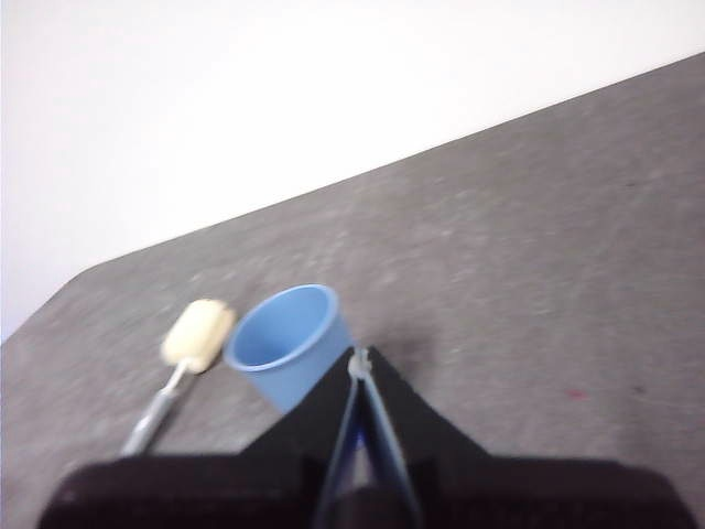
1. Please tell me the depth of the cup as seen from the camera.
approximately 37.9 centimetres
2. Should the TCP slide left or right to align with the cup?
left
